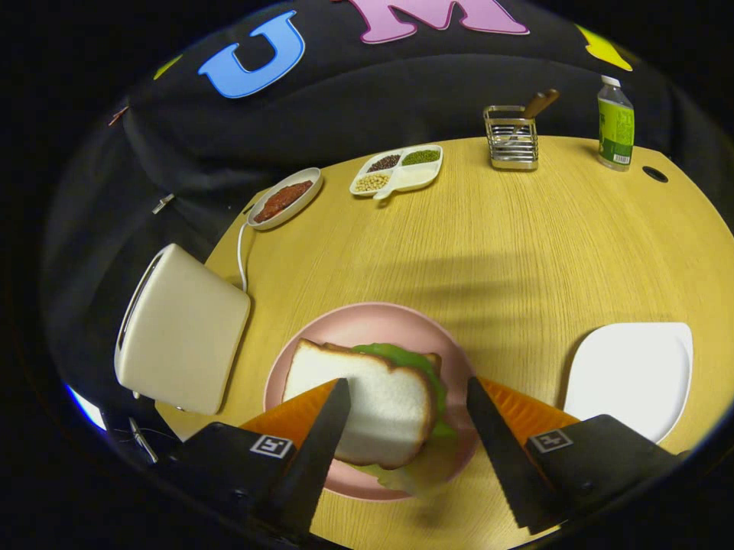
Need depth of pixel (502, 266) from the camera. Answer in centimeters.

22.4 centimeters

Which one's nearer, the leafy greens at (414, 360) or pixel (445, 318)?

the leafy greens at (414, 360)

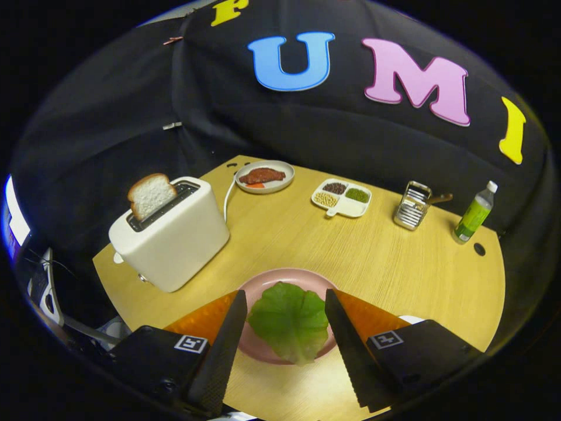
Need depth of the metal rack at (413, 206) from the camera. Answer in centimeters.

40.1 centimeters

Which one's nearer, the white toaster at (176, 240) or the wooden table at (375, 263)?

the white toaster

